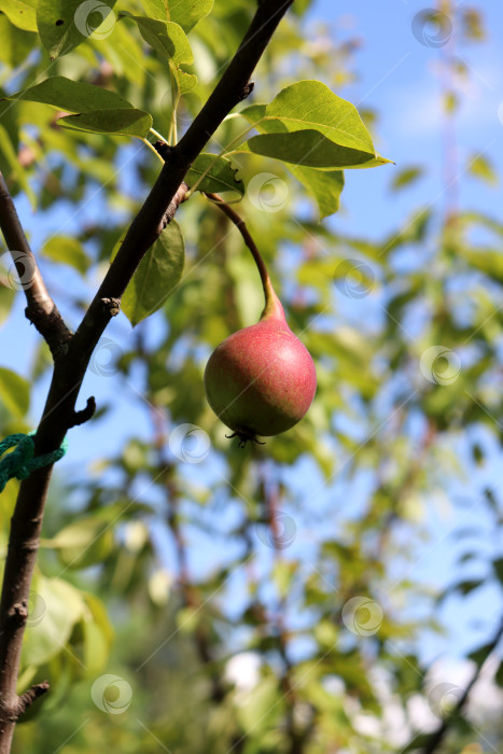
Between the sunlit leaf located at (x=155, y=275) and the pear stem located at (x=256, y=255), the distance is 49 mm.
The sunlit leaf located at (x=155, y=275) has a depth from the camera of 542 mm.
The camera sees the pear located at (x=261, y=374) at a depth of 502 mm.
Out of the pear stem located at (x=256, y=255) and the spot at pixel (x=270, y=10), the one further from the camera is the pear stem located at (x=256, y=255).
The distance from the pear located at (x=261, y=374) to the green leaf located at (x=310, y=128) is 109 mm.
Taking depth into account, the spot at pixel (x=144, y=231) and the spot at pixel (x=161, y=263) are 71 mm apart.
Of the spot at pixel (x=161, y=263) and the spot at pixel (x=144, y=231), the one nearer the lens is the spot at pixel (x=144, y=231).
The estimated depth of the green leaf located at (x=310, y=128) from the camera is 502 mm.
